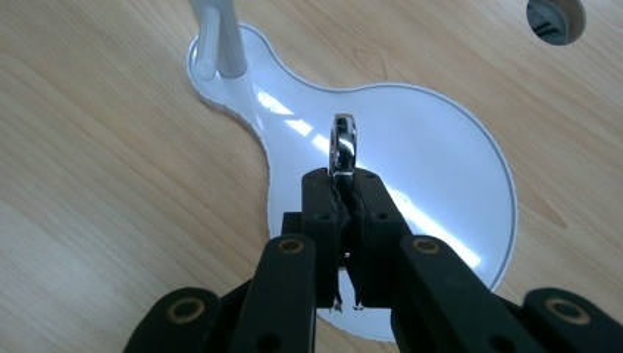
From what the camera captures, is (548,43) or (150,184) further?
(548,43)

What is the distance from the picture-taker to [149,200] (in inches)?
8.25

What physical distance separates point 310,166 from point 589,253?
215 millimetres

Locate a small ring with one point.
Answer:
(343,143)

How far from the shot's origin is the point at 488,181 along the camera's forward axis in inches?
8.64

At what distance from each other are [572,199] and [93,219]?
1.105 feet

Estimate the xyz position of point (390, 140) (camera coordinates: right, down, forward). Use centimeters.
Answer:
(5.4, -2.4, 21.7)

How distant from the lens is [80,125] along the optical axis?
8.29 inches

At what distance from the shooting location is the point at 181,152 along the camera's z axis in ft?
0.70

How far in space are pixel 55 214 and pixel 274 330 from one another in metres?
0.22

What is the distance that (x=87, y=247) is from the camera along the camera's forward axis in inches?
8.02

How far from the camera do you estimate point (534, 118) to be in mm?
239

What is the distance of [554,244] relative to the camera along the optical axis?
231mm

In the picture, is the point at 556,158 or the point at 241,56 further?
the point at 556,158

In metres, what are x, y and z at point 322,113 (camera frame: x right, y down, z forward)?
(0.008, -0.041, 0.214)

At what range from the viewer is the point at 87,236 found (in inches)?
8.05

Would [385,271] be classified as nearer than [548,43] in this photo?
Yes

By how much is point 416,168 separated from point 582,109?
14.7 centimetres
